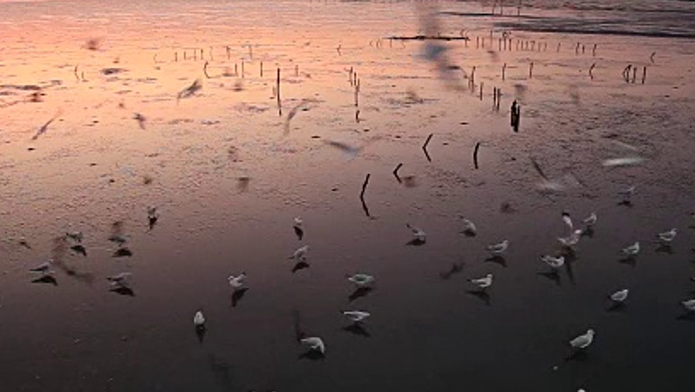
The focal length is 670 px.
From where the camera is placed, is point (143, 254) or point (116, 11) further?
point (116, 11)

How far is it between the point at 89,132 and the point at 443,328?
9.36 metres

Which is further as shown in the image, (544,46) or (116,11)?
(116,11)

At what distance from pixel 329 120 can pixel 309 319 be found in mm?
8243

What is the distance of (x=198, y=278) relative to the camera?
6834 mm

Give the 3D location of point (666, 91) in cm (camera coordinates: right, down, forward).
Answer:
(847, -278, 1737)

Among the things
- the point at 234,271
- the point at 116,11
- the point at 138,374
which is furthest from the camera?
the point at 116,11

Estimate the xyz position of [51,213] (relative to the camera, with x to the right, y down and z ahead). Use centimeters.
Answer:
(-373, 22, 851)

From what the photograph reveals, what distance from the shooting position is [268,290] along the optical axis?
659 centimetres

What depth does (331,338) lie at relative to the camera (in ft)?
19.0

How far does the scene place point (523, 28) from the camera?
37.0 meters

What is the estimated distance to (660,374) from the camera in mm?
5258

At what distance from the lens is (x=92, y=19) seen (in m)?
45.9

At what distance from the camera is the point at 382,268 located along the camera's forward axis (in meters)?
7.08

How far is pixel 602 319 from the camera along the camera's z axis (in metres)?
6.03

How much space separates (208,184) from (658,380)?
21.2ft

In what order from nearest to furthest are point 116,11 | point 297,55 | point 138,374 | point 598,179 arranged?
point 138,374
point 598,179
point 297,55
point 116,11

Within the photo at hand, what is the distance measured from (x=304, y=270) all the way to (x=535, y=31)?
31135 millimetres

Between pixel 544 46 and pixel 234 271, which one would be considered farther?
pixel 544 46

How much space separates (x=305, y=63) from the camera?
22.8m

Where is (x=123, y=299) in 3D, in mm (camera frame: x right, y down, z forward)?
(-2118, 968, 6411)

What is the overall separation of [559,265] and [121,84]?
14.9m

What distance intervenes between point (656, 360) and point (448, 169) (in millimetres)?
5360
